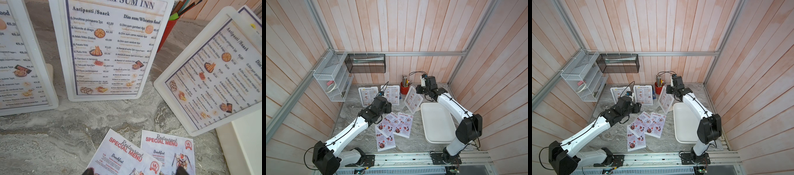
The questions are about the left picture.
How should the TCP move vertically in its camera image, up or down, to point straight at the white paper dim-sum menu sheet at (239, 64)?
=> Up
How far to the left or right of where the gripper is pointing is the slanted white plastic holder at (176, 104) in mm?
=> Right: 106 mm
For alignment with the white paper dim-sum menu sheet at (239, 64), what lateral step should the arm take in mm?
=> Right: 177 mm
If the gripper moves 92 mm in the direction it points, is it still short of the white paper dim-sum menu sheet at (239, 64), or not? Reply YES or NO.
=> YES
